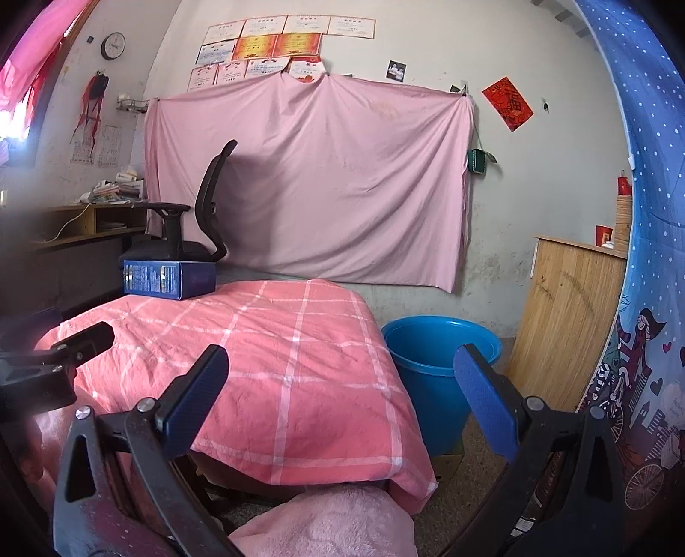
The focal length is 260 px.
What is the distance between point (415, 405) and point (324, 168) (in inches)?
46.93

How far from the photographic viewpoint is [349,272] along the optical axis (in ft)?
4.611

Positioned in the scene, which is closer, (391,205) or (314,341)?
(314,341)

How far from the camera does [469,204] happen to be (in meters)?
1.357

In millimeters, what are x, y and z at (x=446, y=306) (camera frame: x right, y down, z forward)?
(660, 199, 1495)

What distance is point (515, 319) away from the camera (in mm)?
1523

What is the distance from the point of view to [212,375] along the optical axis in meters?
0.089

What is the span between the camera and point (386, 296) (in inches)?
58.26

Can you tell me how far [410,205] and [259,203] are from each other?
2.623ft

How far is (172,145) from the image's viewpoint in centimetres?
120.5

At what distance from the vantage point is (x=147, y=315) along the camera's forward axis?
1.223 ft

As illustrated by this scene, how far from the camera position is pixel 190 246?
1128 millimetres

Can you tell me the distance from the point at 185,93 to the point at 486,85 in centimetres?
192.3

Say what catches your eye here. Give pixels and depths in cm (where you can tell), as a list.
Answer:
- blue plastic bucket (437,369): 40.0 cm
- wooden board (570,317)

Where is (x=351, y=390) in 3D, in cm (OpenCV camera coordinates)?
(1.5, 12.5, 26.0)

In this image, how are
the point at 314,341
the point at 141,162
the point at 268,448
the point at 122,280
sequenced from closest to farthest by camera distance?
1. the point at 268,448
2. the point at 314,341
3. the point at 141,162
4. the point at 122,280

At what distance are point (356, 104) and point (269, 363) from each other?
138.6cm

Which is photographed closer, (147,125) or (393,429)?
(393,429)
